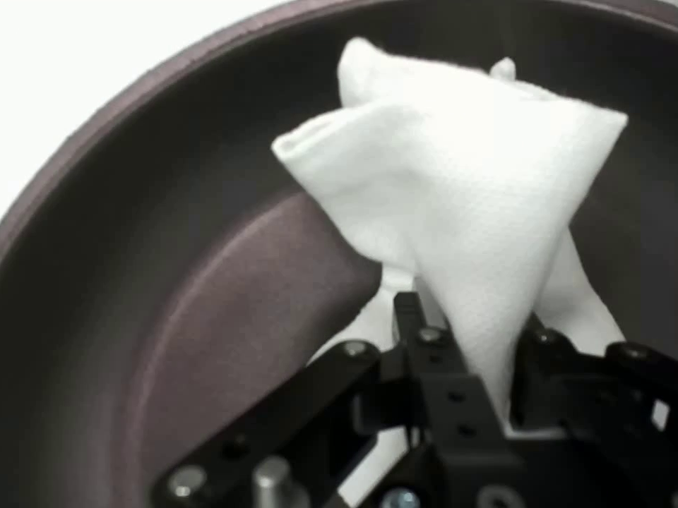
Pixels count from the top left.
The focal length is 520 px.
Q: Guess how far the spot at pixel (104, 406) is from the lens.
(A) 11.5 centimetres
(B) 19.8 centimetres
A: B
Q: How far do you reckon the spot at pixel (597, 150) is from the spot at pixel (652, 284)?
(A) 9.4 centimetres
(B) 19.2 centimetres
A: A
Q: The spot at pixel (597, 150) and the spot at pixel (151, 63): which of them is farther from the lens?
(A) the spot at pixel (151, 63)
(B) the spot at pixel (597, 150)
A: A
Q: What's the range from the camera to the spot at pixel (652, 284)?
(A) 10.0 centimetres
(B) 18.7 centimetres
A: B
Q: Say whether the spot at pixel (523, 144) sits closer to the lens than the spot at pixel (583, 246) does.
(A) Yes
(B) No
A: A
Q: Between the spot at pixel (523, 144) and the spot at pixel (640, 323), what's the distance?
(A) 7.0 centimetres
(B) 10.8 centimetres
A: B
